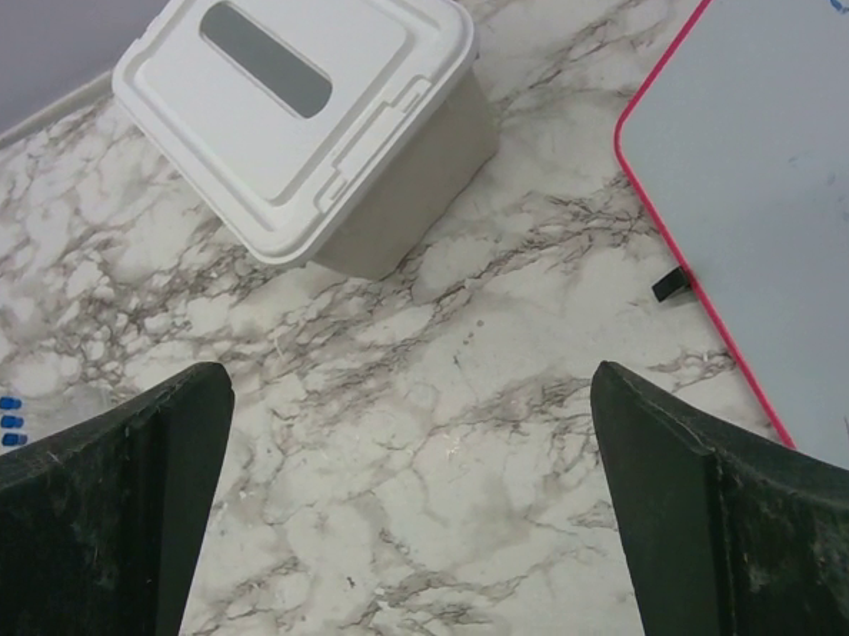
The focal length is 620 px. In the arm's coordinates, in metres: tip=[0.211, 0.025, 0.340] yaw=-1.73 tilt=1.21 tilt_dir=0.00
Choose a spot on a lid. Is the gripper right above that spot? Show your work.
Lid: at (290, 70)
Going straight down, the gripper lands at: (614, 451)
Offset right in the picture ≈ -0.177 m
Offset up in the picture ≈ 0.263 m
Picture right, in the arm's axes = (cos(yaw), sin(yaw)) = (cos(-1.73), sin(-1.73)) = (-0.159, -0.987)
Picture up, in the arm's axes = (-sin(yaw), cos(yaw)) = (0.987, -0.159)
Move = offset right × picture right + offset up × picture up = -0.177 × (-0.159, -0.987) + 0.263 × (0.987, -0.159) = (0.288, 0.133) m
Goal = tip + move = (0.211, 0.025) + (0.288, 0.133) = (0.499, 0.158) m
Length of the move = √(0.288² + 0.133²) = 0.317 m
Lined up (within 0.02 m)? 0.317 ≥ 0.02, so no
